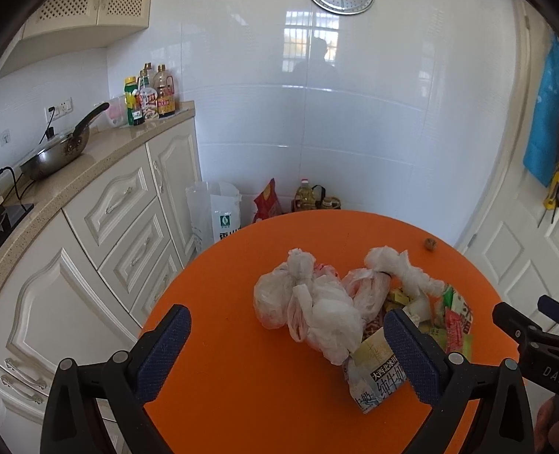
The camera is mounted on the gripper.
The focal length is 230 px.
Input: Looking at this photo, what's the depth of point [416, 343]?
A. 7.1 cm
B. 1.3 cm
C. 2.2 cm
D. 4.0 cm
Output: A.
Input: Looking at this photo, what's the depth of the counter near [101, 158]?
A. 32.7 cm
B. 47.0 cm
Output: B.
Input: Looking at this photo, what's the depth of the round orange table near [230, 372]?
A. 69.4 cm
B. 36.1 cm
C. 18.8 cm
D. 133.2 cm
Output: C.
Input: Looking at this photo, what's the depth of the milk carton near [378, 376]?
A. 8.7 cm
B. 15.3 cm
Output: B.
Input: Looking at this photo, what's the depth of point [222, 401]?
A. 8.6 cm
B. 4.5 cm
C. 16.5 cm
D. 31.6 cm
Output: C.
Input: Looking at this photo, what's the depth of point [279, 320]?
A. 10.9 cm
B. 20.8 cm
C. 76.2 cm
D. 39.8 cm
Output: B.
